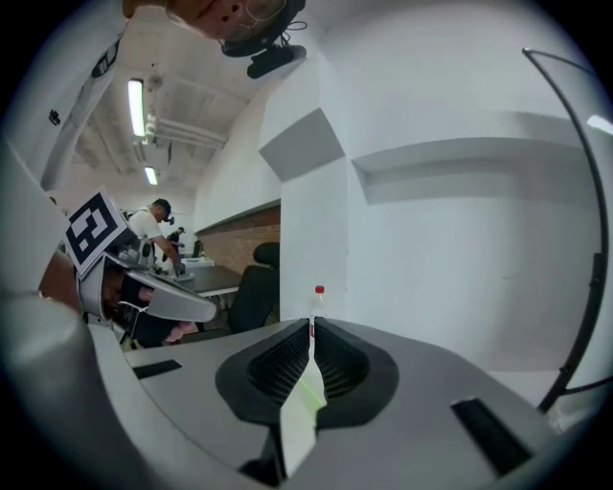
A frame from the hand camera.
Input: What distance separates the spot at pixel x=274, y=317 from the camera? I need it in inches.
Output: Roughly 42.6 inches.
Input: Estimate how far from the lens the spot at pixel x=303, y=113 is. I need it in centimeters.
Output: Around 41.4 centimeters.
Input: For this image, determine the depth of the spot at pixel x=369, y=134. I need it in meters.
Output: Approximately 0.429 meters.
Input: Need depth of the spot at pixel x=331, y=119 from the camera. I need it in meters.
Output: That's 0.408 meters.
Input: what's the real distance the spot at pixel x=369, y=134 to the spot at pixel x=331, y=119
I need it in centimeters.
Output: About 14.6 centimeters, straight-line.
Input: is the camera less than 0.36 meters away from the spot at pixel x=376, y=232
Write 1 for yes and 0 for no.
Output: 0
